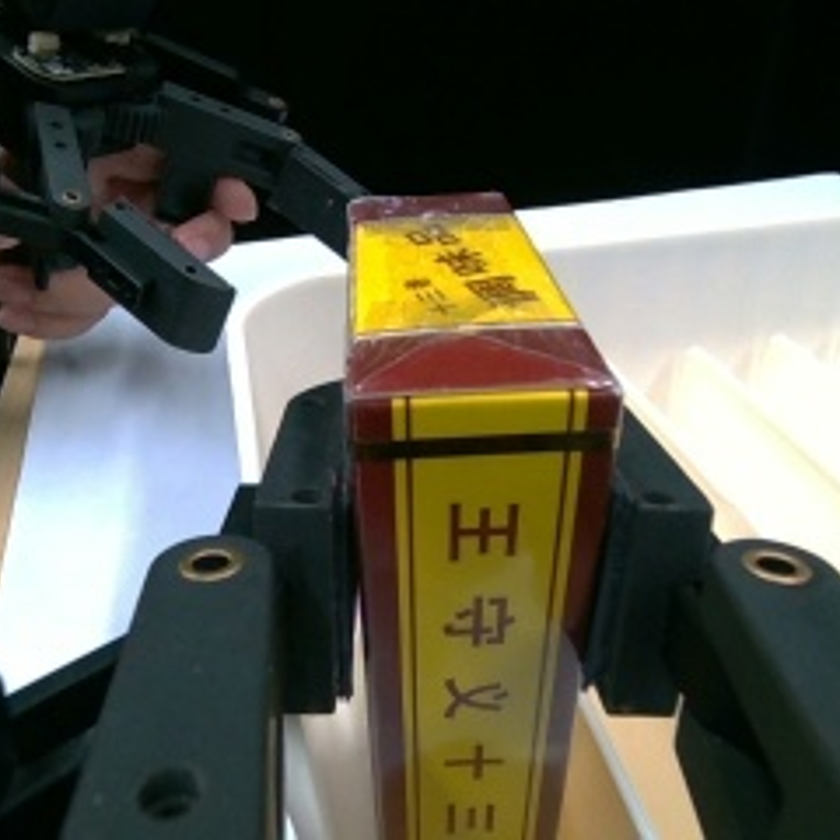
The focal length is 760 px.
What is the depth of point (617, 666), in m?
0.082
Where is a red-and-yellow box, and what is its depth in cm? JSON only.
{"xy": [481, 383], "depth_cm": 7.0}
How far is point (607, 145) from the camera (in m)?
1.137
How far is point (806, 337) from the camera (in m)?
0.209
